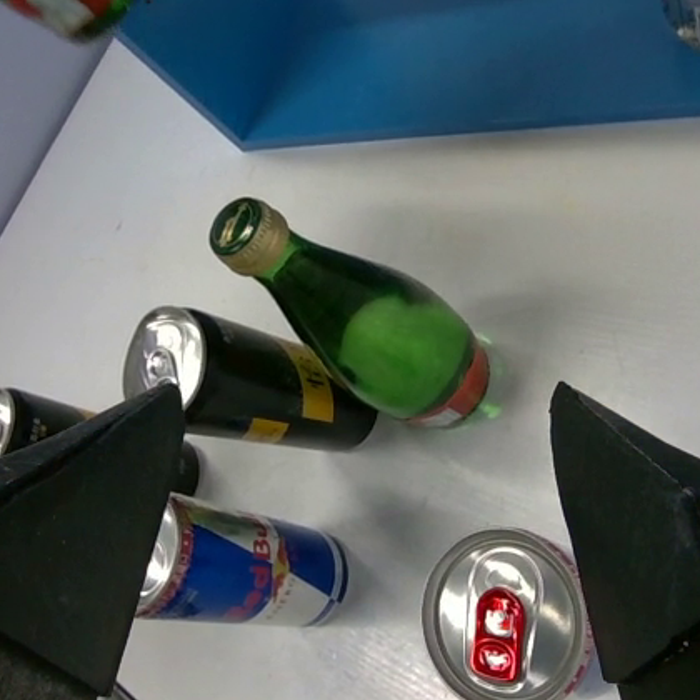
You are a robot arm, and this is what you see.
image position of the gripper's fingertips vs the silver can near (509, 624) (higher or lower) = higher
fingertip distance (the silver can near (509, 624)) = 0.092 meters
